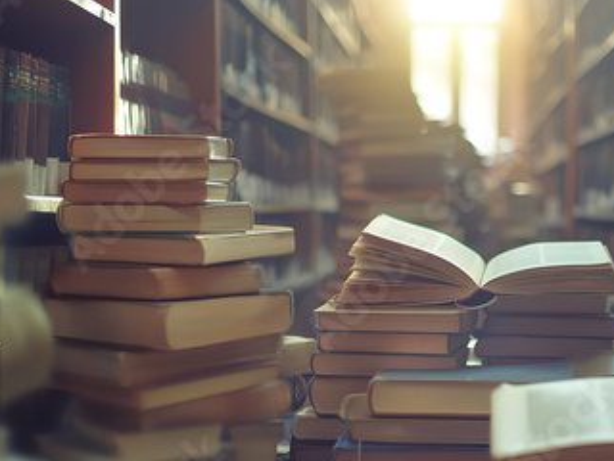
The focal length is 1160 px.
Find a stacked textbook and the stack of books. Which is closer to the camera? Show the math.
Stacked textbook: at (547, 327), depth ≈ 126.0 cm
Stack of books: at (390, 154), depth ≈ 212.9 cm
Depths: 126.0 < 212.9
Closer: stacked textbook
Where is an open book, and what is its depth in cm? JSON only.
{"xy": [465, 269], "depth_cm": 124.0}
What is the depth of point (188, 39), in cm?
178.3
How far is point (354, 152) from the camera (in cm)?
221.5
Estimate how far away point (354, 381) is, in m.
1.211
